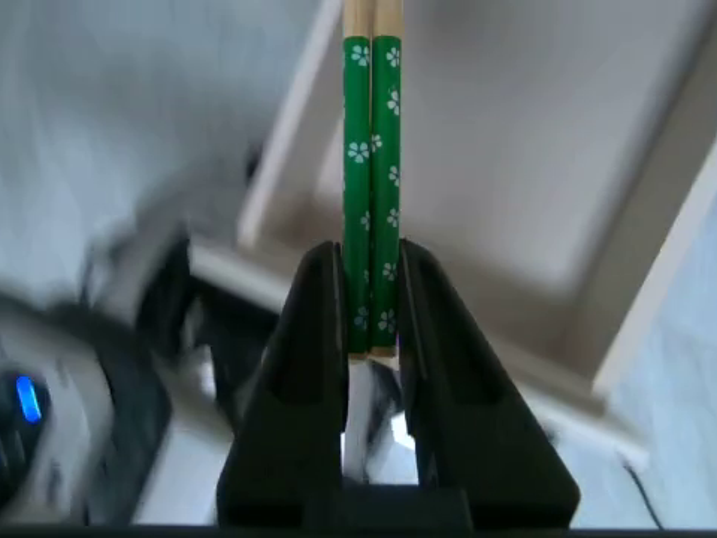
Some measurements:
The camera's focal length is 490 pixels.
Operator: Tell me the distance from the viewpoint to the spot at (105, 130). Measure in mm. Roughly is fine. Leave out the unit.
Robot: 1014
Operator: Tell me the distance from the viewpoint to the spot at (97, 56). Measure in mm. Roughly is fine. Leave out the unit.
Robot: 986
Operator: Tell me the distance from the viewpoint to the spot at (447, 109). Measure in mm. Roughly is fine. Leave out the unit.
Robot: 533
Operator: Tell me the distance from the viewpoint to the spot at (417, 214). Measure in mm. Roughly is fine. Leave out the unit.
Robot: 545
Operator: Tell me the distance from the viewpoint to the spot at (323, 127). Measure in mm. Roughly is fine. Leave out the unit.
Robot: 498
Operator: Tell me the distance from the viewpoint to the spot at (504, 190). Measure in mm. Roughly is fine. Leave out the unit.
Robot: 532
